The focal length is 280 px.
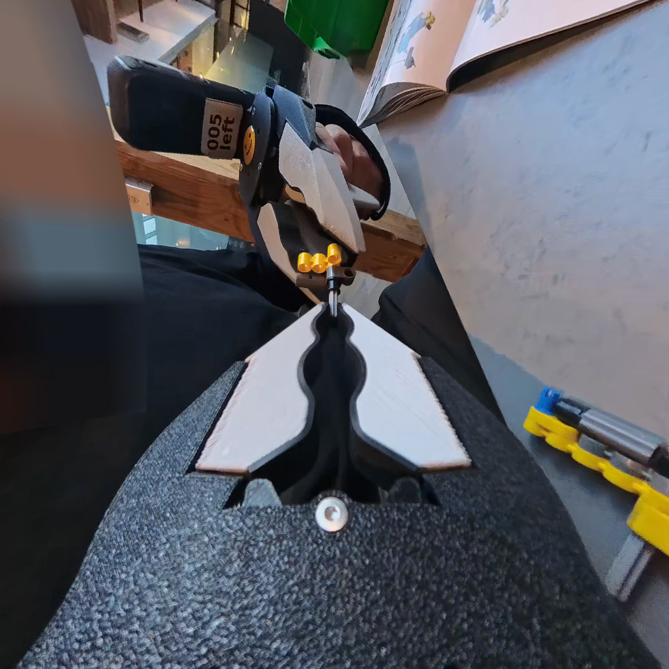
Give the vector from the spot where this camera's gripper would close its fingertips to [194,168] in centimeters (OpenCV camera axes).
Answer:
(-36.4, -41.8, 57.8)

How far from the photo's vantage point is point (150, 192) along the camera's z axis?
0.71m

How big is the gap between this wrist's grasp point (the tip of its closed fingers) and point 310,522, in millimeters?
113

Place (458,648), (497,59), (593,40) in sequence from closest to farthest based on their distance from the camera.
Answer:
(458,648), (593,40), (497,59)

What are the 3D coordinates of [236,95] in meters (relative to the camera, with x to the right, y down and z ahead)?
(-0.070, -0.171, 0.200)

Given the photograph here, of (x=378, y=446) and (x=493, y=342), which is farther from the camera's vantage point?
(x=493, y=342)

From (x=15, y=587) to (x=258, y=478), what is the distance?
0.661 ft

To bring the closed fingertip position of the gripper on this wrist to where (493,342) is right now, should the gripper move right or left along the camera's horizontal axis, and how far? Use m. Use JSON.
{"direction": "right", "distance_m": 0.071}

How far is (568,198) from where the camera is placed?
10.5cm

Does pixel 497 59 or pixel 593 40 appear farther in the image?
pixel 497 59

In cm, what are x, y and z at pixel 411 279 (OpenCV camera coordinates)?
(10.6, -7.5, 38.6)

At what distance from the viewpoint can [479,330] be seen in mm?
132

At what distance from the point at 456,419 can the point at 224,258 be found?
16.34 inches

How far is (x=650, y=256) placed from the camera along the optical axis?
8.2cm

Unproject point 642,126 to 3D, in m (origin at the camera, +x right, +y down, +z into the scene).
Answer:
(0.097, -0.065, 0.088)

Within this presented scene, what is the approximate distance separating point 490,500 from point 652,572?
0.06 metres

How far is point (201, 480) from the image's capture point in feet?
0.20

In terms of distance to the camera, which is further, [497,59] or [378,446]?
[497,59]

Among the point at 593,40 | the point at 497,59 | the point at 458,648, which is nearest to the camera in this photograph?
the point at 458,648

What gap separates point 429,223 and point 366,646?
19.2 cm

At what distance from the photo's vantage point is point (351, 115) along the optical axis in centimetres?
274.8

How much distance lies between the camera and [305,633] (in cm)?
3.9

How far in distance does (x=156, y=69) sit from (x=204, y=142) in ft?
0.15

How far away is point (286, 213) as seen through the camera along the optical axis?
0.641ft

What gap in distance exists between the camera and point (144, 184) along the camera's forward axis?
0.72 metres

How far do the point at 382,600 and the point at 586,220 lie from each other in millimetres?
127

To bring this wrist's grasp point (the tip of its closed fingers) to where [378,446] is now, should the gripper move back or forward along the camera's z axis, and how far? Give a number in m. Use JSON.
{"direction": "back", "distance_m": 0.085}
